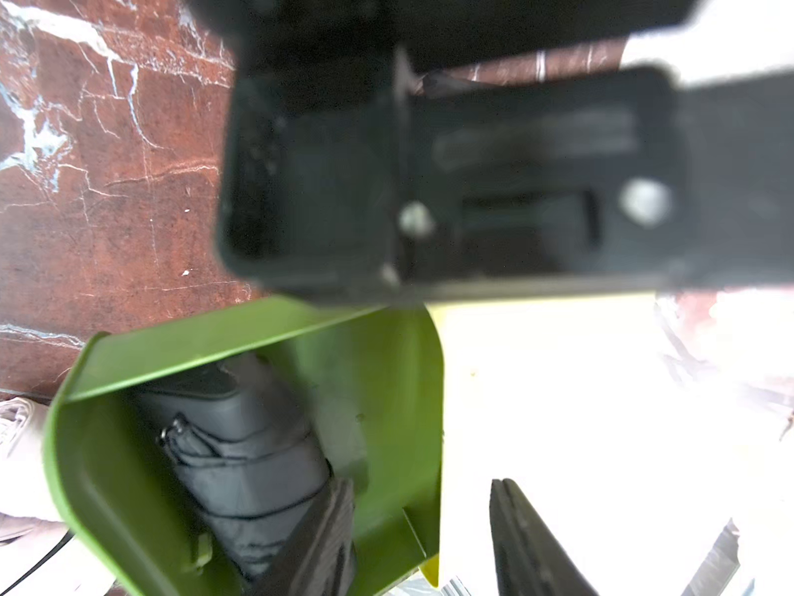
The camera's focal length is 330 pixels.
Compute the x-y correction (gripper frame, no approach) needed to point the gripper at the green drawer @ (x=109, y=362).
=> 3.7 inches left / 1.1 inches up
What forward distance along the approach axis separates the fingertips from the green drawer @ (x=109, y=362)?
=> ~0.7 inches
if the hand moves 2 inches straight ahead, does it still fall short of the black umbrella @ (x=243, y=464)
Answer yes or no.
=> No
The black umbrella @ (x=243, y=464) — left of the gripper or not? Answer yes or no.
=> Yes
